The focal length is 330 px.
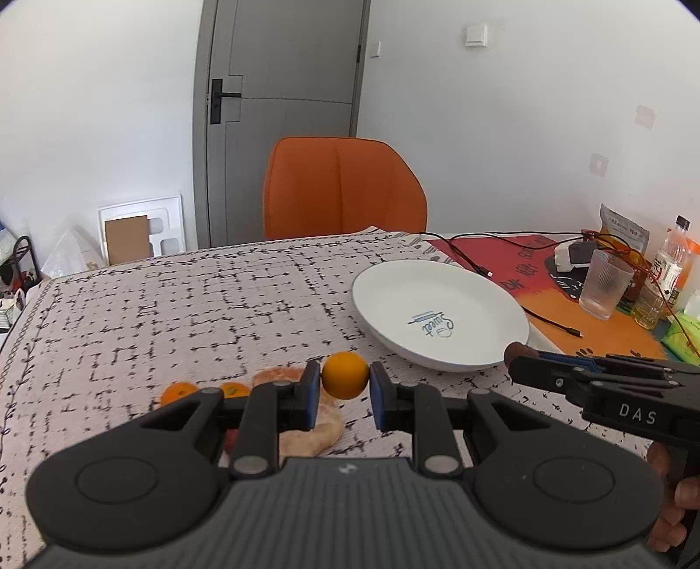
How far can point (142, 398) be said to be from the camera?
0.758ft

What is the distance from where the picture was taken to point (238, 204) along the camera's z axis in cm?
162.0

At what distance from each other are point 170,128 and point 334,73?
0.90 metres

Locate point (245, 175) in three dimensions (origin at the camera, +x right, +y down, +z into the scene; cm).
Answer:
(-52.8, -60.6, 156.1)

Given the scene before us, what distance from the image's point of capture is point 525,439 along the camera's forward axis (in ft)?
0.20

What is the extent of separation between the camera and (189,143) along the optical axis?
1.35m

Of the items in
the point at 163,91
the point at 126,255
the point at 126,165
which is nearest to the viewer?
the point at 163,91

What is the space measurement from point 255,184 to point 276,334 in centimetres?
147.8

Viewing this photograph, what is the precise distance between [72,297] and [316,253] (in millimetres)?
384

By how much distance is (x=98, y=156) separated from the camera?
114.5cm

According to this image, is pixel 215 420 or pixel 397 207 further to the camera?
pixel 397 207

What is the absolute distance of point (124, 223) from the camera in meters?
1.33

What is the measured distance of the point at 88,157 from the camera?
1.12m

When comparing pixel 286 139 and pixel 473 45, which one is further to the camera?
pixel 473 45

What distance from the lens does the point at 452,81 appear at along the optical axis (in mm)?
1009

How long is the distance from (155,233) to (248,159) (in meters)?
0.62

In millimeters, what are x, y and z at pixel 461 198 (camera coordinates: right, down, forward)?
(428, -351, 1132)
